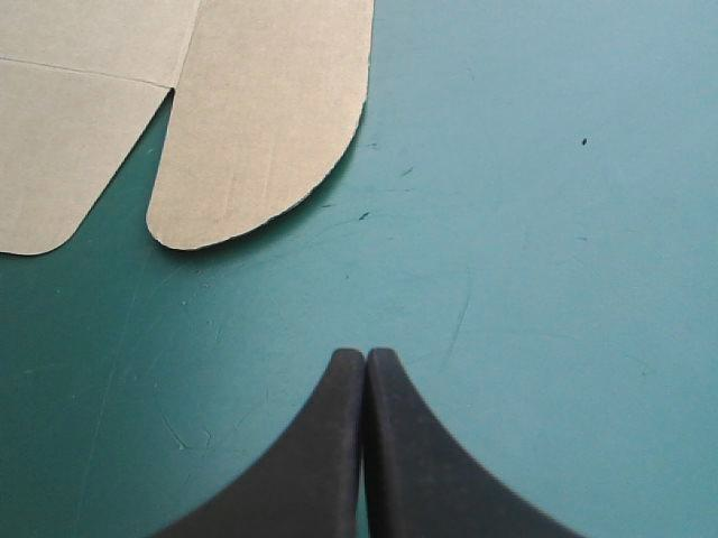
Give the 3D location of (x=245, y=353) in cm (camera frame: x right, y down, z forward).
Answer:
(-4.6, 4.6, 22.9)

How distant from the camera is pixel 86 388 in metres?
0.220

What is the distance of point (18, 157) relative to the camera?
264 millimetres

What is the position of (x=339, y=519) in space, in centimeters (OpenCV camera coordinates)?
(-0.2, 3.1, 6.2)

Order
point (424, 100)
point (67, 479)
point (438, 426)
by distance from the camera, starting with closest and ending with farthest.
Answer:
point (438, 426) < point (67, 479) < point (424, 100)

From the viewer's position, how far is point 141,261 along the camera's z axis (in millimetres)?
244

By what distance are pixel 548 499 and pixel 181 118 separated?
0.765ft

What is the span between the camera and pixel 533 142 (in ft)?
0.915

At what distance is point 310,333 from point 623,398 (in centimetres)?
13.0

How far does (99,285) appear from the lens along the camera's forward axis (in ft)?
0.783

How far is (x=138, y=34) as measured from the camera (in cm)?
29.8

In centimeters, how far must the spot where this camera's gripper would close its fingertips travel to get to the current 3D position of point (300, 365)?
11.0

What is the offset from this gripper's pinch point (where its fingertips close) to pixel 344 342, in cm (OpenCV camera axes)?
(-0.7, 1.0, 11.0)

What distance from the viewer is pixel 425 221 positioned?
258mm

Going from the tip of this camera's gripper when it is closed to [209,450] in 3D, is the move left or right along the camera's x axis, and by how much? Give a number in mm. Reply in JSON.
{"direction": "left", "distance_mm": 58}

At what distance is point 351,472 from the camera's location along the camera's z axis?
0.075m

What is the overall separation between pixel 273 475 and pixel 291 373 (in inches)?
6.17

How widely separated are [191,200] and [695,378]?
229mm

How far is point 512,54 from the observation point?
0.304 meters

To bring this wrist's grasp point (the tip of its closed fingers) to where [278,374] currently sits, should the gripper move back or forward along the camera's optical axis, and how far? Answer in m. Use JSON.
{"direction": "forward", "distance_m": 0.103}

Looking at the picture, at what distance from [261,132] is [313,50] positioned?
0.059 metres

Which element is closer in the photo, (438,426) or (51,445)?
(438,426)

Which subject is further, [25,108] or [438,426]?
[25,108]

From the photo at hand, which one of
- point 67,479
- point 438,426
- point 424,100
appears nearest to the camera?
point 438,426

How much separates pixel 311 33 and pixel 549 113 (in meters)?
0.134

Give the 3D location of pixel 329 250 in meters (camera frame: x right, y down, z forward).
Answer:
(-0.013, 0.003, 0.250)
